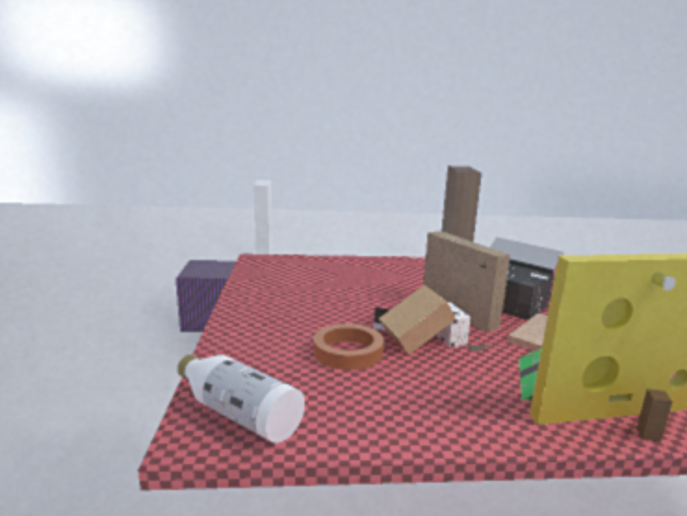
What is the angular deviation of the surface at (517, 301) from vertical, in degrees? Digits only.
0

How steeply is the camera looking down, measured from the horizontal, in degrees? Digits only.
18

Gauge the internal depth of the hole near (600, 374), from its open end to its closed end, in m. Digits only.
0.02

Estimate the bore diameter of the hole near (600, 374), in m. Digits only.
0.05

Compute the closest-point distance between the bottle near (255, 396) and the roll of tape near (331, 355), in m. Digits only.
0.12

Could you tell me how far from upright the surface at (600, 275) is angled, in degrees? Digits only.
0

